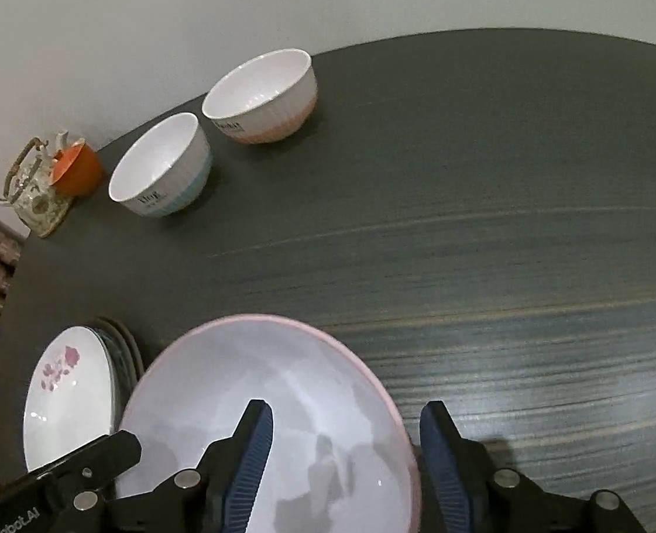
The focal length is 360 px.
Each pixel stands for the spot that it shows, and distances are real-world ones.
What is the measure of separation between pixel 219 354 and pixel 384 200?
0.162 m

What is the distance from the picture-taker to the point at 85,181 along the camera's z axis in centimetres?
44.6

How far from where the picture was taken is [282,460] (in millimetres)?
182

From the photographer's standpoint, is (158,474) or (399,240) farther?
(399,240)

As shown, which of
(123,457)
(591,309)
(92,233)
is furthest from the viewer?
(92,233)

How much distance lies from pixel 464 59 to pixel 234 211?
0.946 feet

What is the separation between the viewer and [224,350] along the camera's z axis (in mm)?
167

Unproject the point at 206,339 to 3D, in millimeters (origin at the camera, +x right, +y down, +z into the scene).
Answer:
(-58, 33, 164)

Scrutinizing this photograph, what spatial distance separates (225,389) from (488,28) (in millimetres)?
479

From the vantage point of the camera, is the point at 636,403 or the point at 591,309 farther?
the point at 591,309

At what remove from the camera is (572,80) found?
0.268m

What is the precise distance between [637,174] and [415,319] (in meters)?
0.220

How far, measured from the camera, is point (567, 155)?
0.229 metres

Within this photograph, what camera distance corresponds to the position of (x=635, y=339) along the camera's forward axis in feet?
0.505

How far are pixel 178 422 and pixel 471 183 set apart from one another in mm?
244

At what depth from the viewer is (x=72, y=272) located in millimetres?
394

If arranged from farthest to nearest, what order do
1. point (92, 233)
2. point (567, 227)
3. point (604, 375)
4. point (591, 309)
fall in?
1. point (92, 233)
2. point (567, 227)
3. point (591, 309)
4. point (604, 375)

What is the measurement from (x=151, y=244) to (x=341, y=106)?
0.236 metres

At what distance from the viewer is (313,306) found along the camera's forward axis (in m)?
0.240

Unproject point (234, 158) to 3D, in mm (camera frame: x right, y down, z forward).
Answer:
(-96, -113, 355)

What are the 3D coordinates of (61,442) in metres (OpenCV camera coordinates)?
(-0.254, 0.152, 0.239)

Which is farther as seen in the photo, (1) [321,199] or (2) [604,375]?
(1) [321,199]

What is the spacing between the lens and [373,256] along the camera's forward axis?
0.242 meters
